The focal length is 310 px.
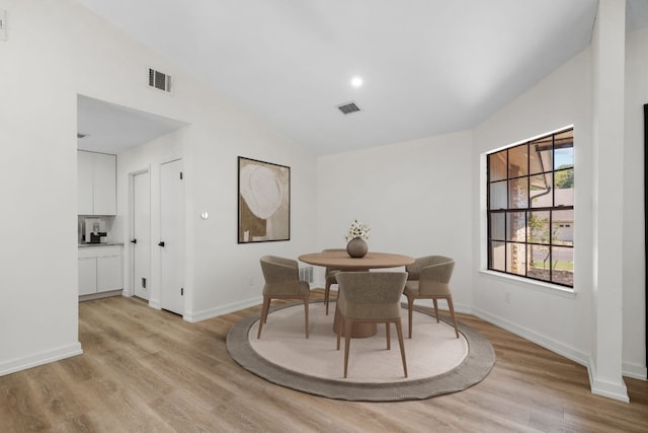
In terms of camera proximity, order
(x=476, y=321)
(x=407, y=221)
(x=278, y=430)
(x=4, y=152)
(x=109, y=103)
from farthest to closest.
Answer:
(x=407, y=221)
(x=476, y=321)
(x=109, y=103)
(x=4, y=152)
(x=278, y=430)

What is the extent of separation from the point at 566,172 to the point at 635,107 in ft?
2.48

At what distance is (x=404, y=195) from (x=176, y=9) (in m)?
3.51

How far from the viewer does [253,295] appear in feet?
14.8

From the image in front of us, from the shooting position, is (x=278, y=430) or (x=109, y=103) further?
(x=109, y=103)

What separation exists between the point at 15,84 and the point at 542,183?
16.3ft

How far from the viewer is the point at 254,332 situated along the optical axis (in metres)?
3.36

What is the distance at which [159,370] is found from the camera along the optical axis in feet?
8.39

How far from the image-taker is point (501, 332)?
11.2 feet

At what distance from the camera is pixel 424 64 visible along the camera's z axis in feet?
10.1

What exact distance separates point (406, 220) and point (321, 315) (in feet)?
6.18

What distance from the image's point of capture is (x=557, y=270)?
3188 mm

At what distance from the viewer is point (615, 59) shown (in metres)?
2.16

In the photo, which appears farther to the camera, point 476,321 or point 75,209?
point 476,321

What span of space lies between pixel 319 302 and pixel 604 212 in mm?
3400

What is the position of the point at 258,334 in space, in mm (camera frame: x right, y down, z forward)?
(-670, 1205, 3195)

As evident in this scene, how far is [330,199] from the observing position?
556 cm

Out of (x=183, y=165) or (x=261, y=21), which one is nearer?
(x=261, y=21)

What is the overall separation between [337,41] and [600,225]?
8.61ft

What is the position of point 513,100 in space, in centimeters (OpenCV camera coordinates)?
(212, -129, 347)

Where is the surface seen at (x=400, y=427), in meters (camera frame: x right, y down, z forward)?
(0.46, 1.26, 1.86)

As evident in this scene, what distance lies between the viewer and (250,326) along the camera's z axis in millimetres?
3564

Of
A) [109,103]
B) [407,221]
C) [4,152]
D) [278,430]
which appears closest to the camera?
[278,430]
